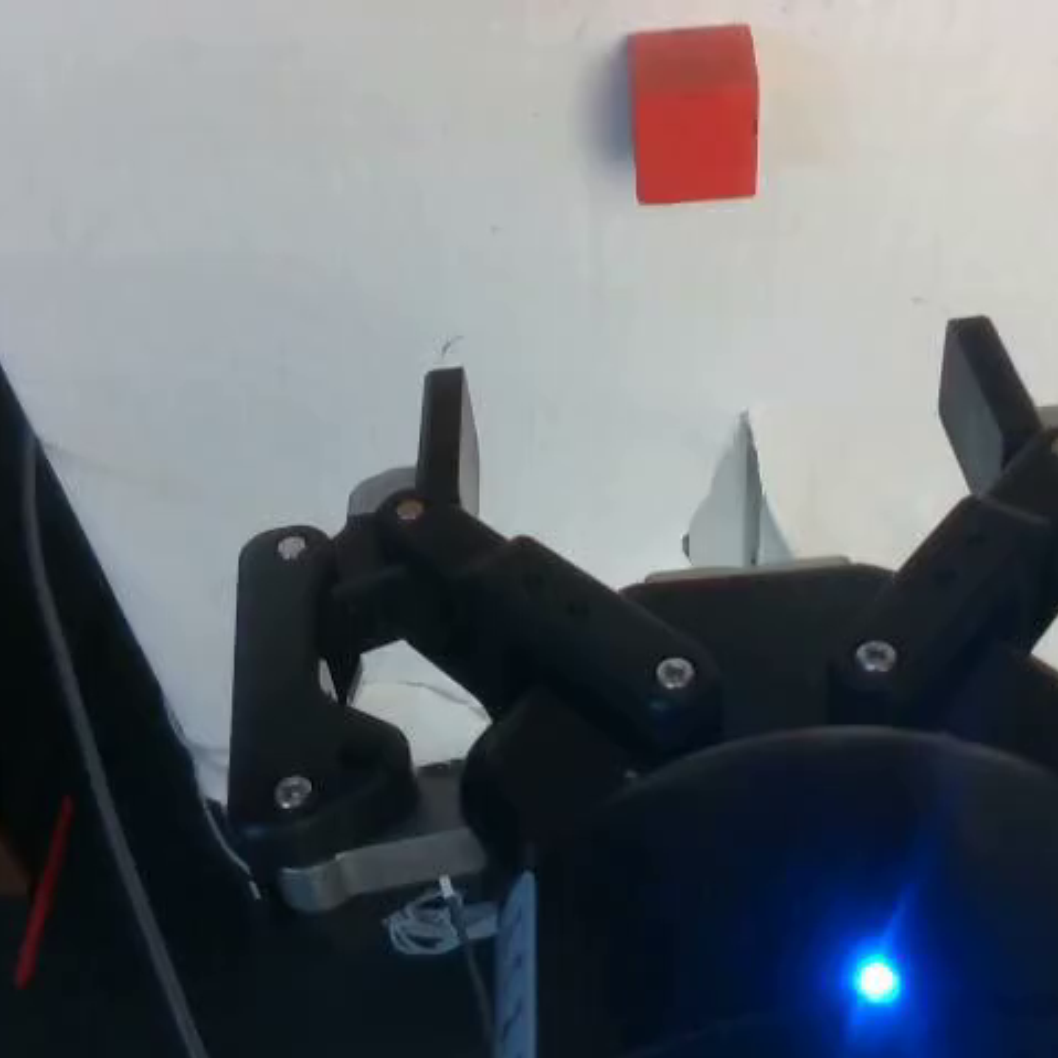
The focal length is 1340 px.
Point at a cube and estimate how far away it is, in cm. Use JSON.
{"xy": [694, 115], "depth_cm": 52.2}
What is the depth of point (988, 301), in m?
0.65
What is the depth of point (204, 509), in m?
0.76
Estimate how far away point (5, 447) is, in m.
1.49
